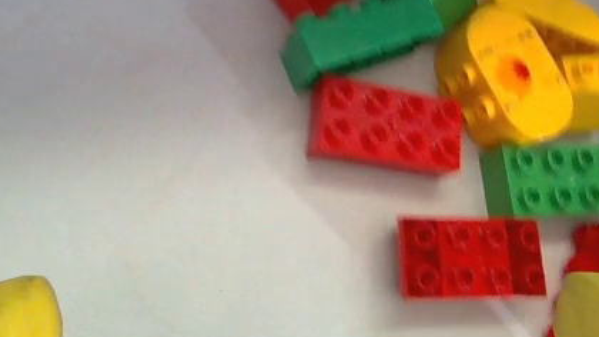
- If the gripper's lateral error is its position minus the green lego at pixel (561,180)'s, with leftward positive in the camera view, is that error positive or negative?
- Positive.
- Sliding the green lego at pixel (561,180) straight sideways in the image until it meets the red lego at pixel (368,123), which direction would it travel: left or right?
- Left.
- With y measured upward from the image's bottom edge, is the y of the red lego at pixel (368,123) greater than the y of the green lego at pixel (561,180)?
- Yes.
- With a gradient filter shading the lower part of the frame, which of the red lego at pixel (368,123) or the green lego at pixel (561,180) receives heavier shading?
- The green lego.
